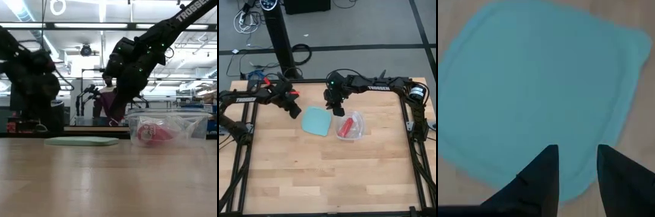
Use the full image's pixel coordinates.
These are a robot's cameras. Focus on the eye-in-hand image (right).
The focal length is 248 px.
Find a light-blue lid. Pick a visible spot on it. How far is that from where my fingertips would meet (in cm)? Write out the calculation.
Where the fingertips would meet: pixel (579, 156), depth ≈ 10.9 cm
Light-blue lid: pixel (526, 90), depth ≈ 20.7 cm
Ahead = object depth - fingertip depth = 20.7 - 10.9 = 9.8 cm
Right of the fingertips ≈ -3.5 cm
Down from the fingertips ≈ -3.8 cm
Total distance = sqrt(ahead^2 + right^2 + down^2) = sqrt(9.8^2 + (-3.5)^2 + (-3.8)^2) = 11.1 cm
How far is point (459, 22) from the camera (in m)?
0.233
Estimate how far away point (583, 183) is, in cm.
18.3
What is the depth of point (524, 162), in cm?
19.1
